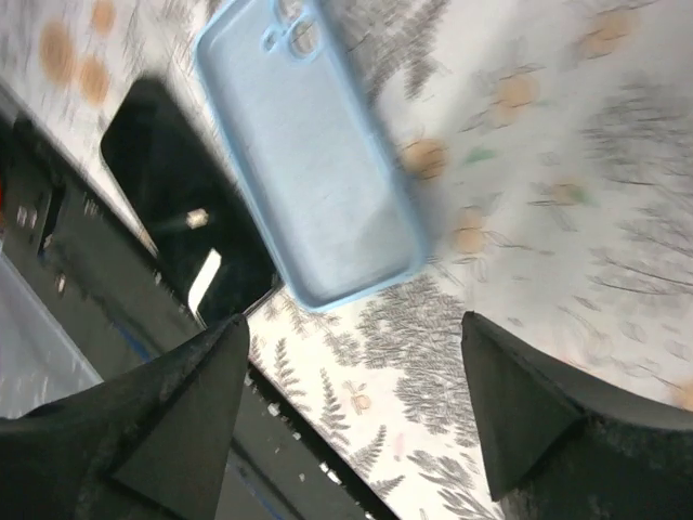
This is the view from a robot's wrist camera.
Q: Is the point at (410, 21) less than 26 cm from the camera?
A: Yes
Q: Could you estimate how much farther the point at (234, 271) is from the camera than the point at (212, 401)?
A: Approximately 14.7 cm
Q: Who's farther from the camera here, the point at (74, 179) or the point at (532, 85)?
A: The point at (74, 179)
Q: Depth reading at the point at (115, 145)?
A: Approximately 29.2 cm
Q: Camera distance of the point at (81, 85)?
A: Approximately 30.4 cm
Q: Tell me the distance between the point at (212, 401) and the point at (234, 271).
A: Approximately 15.2 cm
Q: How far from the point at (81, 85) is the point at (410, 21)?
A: Approximately 22.8 cm
